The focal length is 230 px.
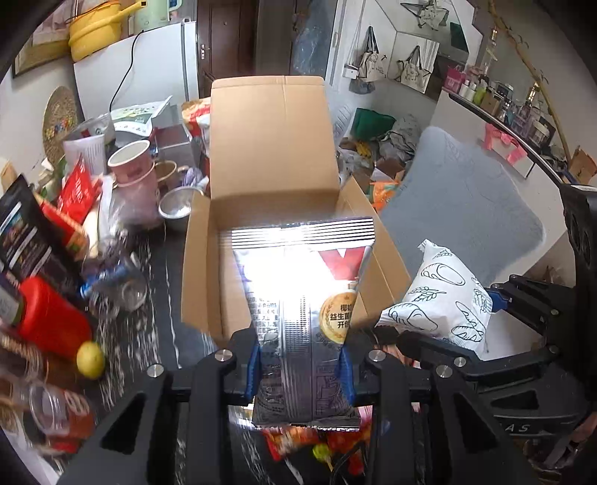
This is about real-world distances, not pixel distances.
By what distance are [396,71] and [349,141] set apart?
0.912m

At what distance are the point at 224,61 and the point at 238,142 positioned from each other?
3.563 metres

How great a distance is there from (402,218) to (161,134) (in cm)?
68.3

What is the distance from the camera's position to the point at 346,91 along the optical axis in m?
1.585

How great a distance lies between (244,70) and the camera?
8.874 ft

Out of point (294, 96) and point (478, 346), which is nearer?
point (478, 346)

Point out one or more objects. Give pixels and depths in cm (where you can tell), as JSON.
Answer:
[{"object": "red bottle", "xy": [52, 317]}, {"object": "open cardboard box", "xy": [274, 149], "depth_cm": 37.3}, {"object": "steel bowl", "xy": [177, 208], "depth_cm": 43.7}, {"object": "silver snack bag", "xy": [302, 298], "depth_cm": 8.6}, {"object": "grey cushioned chair", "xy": [466, 194], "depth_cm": 47.1}, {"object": "lemon", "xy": [91, 360]}]

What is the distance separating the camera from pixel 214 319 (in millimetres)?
273

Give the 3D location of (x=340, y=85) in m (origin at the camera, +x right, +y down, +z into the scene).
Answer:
(0.360, -1.384, 1.517)

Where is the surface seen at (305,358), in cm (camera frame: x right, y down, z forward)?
(0.3, 4.4, 8.7)

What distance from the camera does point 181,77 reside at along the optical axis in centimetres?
61.0

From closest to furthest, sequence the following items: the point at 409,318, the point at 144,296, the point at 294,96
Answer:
the point at 409,318
the point at 144,296
the point at 294,96

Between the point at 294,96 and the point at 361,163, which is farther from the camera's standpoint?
the point at 361,163

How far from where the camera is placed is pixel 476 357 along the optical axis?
0.272 feet

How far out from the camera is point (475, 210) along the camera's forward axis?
1.503 ft

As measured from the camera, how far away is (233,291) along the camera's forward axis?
35.7 cm

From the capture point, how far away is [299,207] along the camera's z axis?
0.424m

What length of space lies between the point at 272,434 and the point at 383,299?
23.8 centimetres
